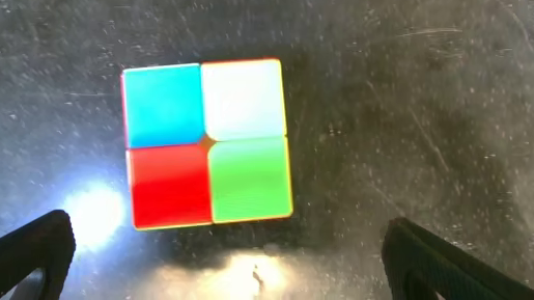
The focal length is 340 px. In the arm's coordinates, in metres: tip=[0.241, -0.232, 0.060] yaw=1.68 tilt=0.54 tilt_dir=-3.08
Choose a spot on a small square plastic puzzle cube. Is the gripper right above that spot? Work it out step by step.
Small square plastic puzzle cube: at (207, 142)
Spot straight below the gripper: (228, 216)
Error right in the image ≈ -0.007 m
Error up in the image ≈ 0.023 m
Image right, in the arm's axes = (cos(yaw), sin(yaw)) = (cos(1.68), sin(1.68)) = (-0.109, 0.994)
Image up, in the arm's axes = (-sin(yaw), cos(yaw)) = (-0.994, -0.109)
Move = error right × image right + error up × image up = -0.007 × (-0.109, 0.994) + 0.023 × (-0.994, -0.109) = (-0.022, -0.009) m
Target = tip + move = (0.241, -0.232) + (-0.022, -0.009) = (0.219, -0.241) m
Distance to move = √((-0.022)² + (-0.009)²) = 0.024 m
Lined up (within 0.02 m)? 0.024 ≥ 0.02, so no
